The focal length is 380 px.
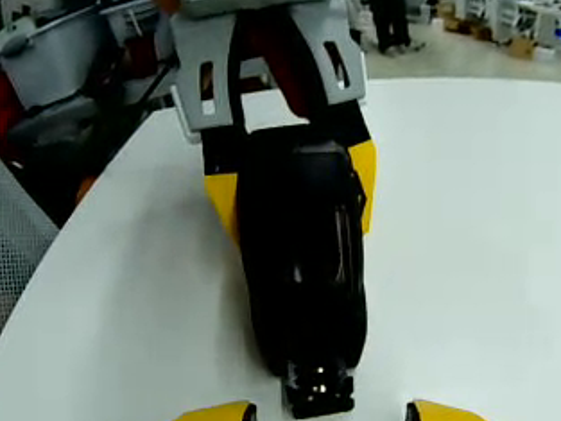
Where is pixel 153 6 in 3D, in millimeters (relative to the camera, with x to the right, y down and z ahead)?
(-435, -659, 1064)

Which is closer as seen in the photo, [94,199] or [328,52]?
[328,52]

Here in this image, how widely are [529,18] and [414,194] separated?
3766 millimetres

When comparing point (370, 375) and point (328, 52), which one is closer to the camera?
point (370, 375)

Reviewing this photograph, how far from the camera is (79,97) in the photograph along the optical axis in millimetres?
1146

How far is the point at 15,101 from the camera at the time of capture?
1.162 m

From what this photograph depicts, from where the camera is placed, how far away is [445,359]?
0.487 feet

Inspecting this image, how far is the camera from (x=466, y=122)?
343 millimetres

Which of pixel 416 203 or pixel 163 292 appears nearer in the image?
pixel 163 292

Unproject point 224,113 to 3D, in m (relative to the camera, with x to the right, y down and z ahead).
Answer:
(-0.028, -0.047, 0.182)

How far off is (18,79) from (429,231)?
144.2 centimetres

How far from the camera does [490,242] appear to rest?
203 mm

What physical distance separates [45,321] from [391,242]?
0.744 ft

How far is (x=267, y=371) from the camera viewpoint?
164mm

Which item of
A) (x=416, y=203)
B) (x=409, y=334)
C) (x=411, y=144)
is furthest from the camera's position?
(x=411, y=144)

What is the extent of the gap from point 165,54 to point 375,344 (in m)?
1.234

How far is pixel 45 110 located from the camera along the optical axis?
118.2 cm

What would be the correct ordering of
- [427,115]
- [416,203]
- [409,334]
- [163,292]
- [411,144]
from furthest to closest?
[427,115]
[411,144]
[416,203]
[163,292]
[409,334]

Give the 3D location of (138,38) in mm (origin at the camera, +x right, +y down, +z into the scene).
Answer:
(-464, -540, 1062)

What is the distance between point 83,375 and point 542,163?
36.1 centimetres

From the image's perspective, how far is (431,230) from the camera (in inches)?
8.76

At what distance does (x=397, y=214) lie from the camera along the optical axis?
0.792 feet

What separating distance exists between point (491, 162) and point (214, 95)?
0.747 ft
